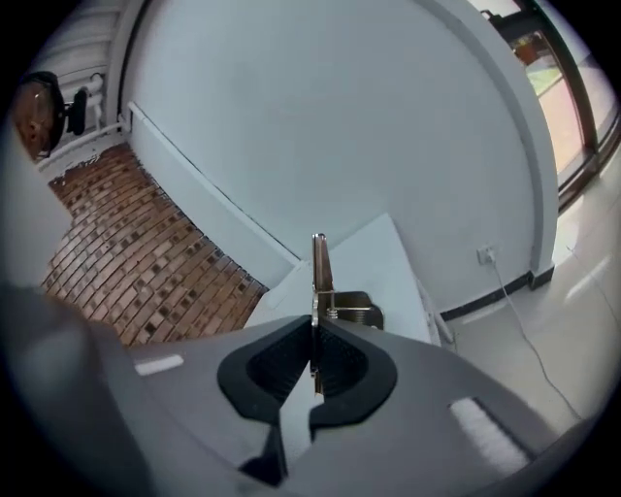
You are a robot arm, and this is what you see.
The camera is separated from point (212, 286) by 0.69m.
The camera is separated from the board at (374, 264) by 0.29m.
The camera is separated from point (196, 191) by 0.59m.
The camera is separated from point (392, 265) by 0.25m.
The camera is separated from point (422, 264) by 0.45m.
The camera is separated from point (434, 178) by 0.29m.
